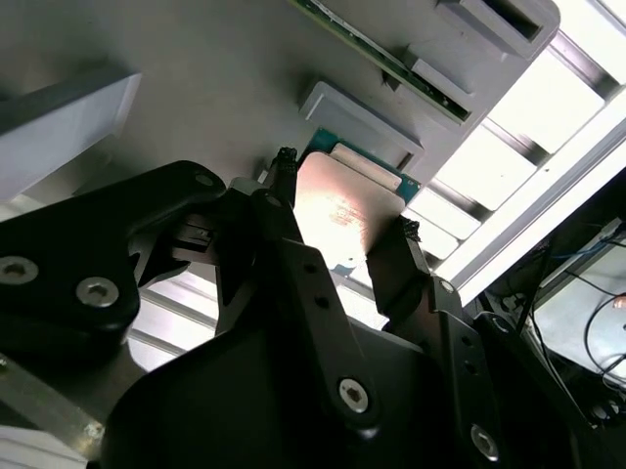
the spot at pixel (70, 27) depth estimate:
16.1 cm.
camera-to-spot at pixel (539, 253) distance:
112.5 cm.
viewer distance to the spot at pixel (486, 24):
13.6 cm.
